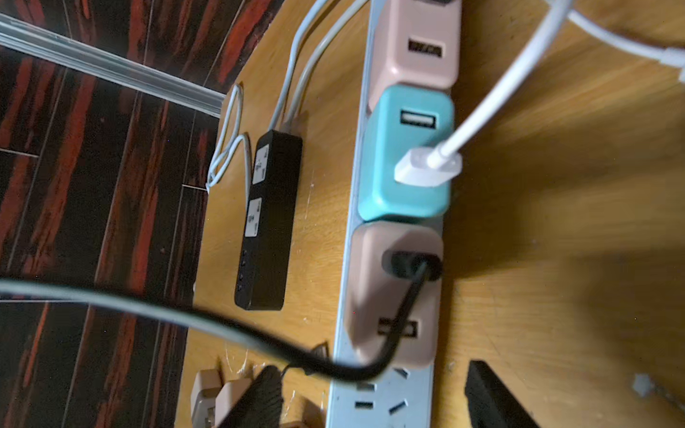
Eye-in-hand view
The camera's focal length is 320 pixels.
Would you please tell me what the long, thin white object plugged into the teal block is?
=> A white cable
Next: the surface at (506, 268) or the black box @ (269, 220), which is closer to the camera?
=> The surface at (506, 268) is nearer the lens.
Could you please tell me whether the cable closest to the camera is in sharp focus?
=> No, the cable closest to the camera looks blurry.
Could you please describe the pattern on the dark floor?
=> The dark floor has reddish-brown streaks that look like wood grain.
